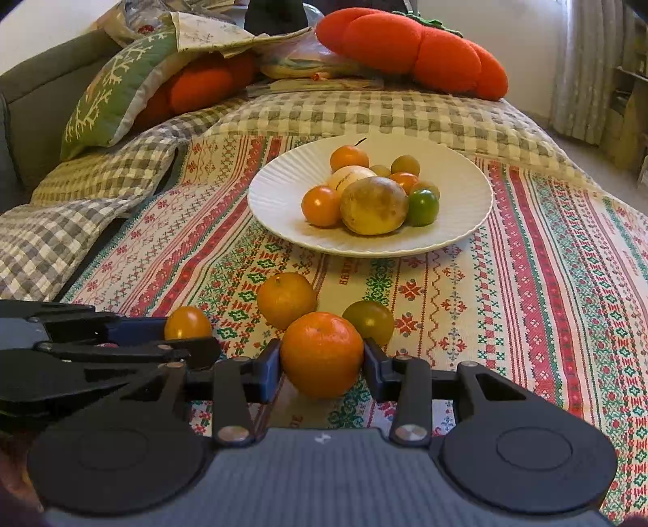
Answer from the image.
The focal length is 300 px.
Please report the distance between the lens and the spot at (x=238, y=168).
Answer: about 383 millimeters
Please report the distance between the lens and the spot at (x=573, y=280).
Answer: about 197 millimeters
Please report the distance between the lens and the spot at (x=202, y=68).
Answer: about 459 millimeters
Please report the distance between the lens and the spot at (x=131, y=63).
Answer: about 352 millimeters
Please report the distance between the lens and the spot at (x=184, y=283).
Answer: about 242 millimeters
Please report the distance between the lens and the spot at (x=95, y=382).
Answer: about 78 millimeters
